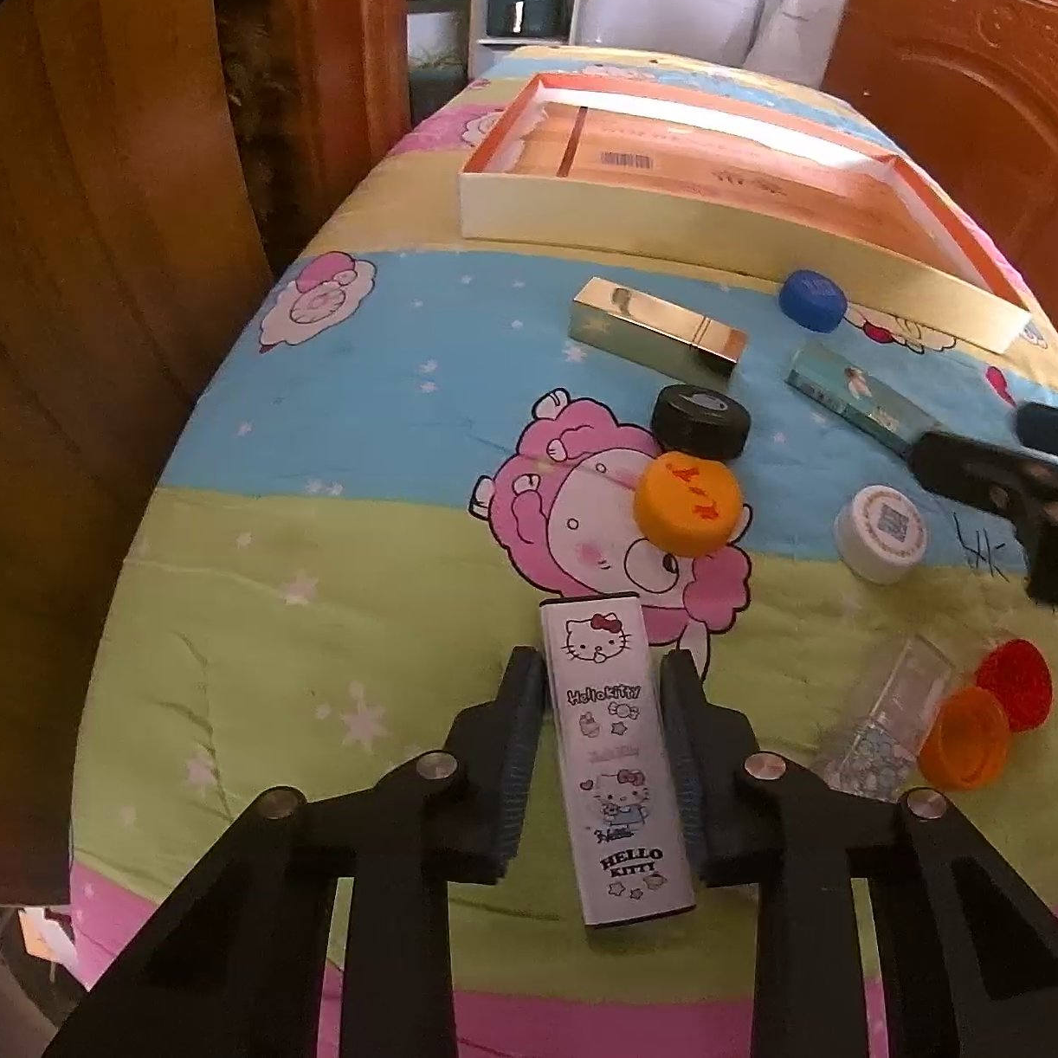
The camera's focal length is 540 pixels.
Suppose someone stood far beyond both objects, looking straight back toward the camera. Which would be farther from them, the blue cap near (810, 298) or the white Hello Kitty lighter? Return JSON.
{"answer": "the white Hello Kitty lighter"}
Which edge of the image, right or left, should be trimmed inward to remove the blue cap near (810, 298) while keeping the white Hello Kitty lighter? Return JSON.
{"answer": "right"}
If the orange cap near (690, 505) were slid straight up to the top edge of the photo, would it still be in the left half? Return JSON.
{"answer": "no"}
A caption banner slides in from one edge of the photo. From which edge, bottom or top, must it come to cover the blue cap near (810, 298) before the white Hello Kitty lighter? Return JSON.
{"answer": "top"}
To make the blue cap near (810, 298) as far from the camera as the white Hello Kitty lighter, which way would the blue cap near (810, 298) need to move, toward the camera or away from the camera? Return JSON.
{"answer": "toward the camera"}
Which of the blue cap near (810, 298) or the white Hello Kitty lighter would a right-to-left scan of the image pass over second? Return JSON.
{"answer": "the white Hello Kitty lighter"}
